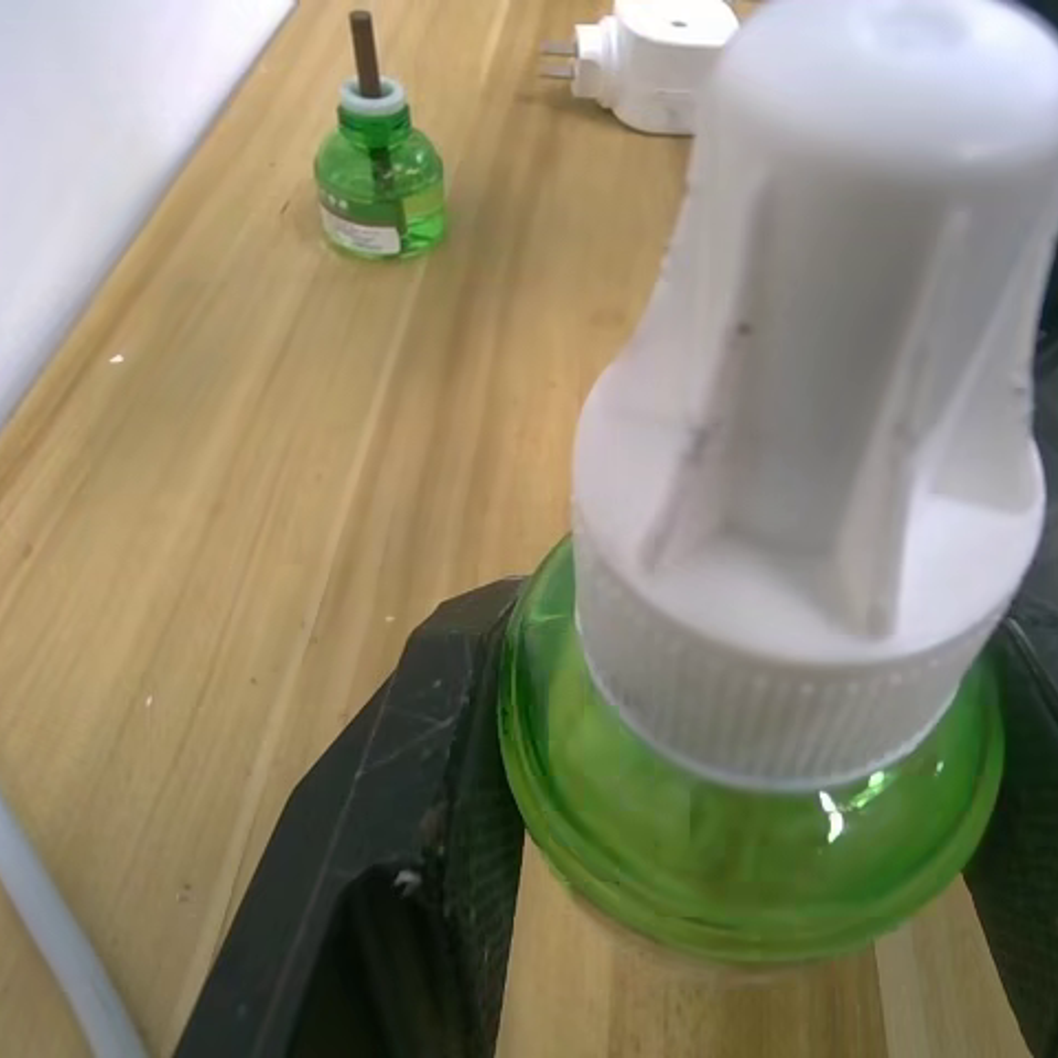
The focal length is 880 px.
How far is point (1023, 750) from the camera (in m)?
0.068
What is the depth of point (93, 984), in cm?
15.4
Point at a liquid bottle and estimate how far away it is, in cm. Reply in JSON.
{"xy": [750, 728], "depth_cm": 5.6}
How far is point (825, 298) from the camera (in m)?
0.048
